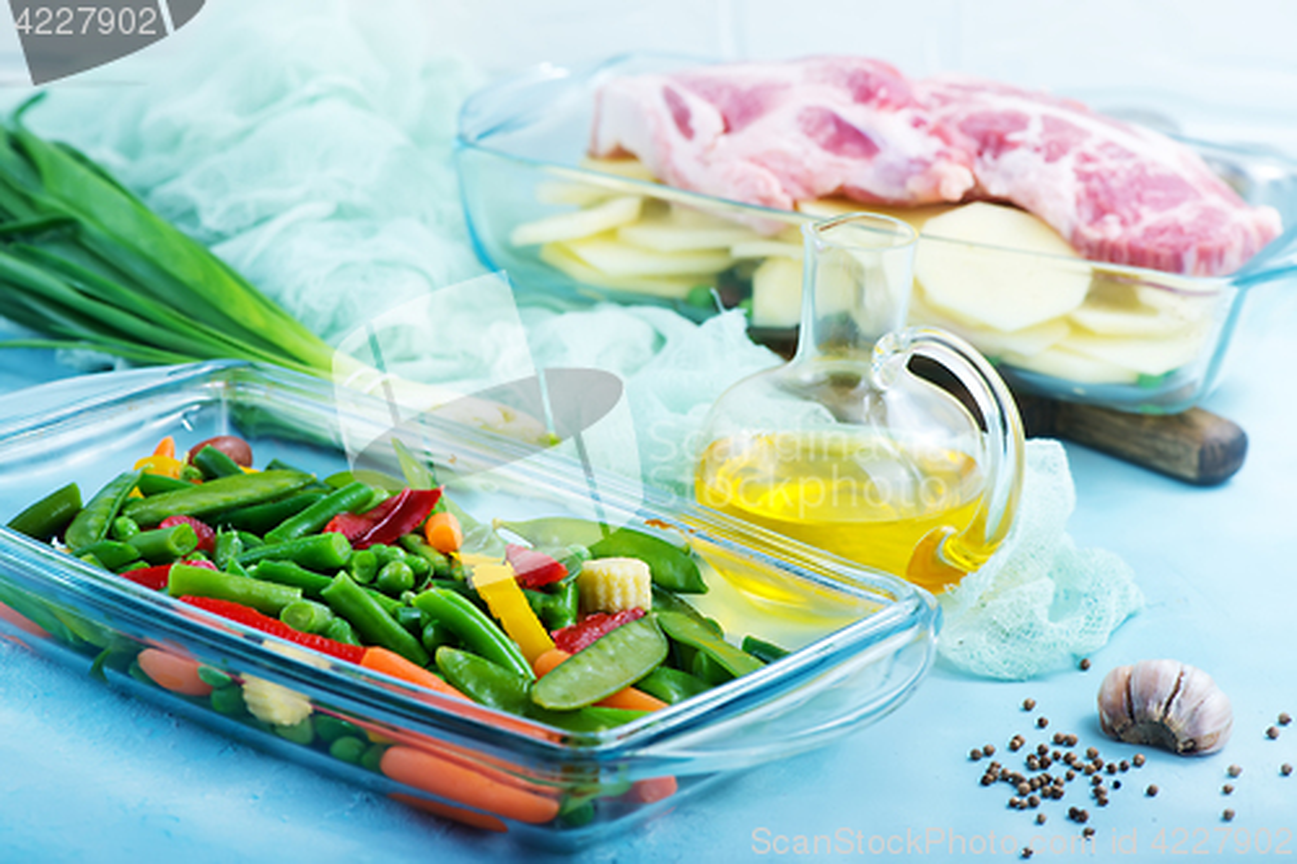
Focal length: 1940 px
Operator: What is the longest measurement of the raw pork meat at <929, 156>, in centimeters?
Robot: ~27.4 cm
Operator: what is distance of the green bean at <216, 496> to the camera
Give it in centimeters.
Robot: ~58.5 cm
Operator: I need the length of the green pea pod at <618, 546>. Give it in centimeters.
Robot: ~6.2 cm
